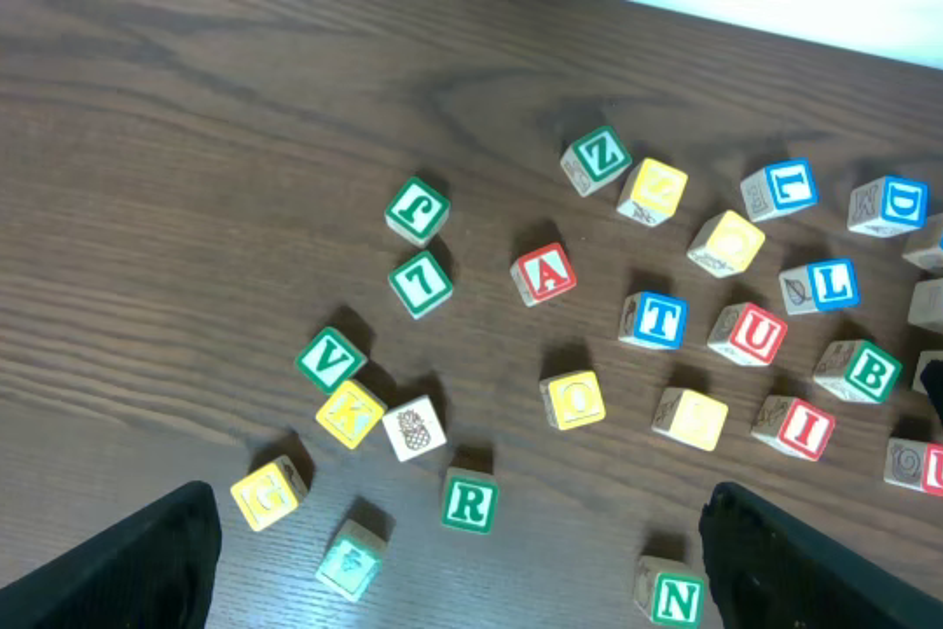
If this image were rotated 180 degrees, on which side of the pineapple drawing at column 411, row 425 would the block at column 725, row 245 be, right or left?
left

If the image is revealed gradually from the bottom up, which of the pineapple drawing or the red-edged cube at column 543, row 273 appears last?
the red-edged cube

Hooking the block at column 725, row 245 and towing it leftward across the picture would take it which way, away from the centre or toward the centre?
toward the centre

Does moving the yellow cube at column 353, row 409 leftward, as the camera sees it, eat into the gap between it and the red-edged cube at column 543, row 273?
no

